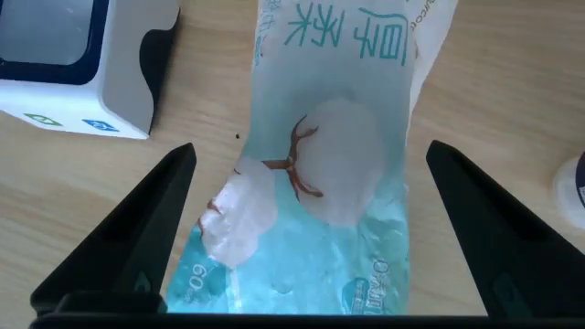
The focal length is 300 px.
distance from the pack at (320, 210) to the spot at (567, 265)	2.9 in.
depth to the spot at (119, 243)	2.9 in.
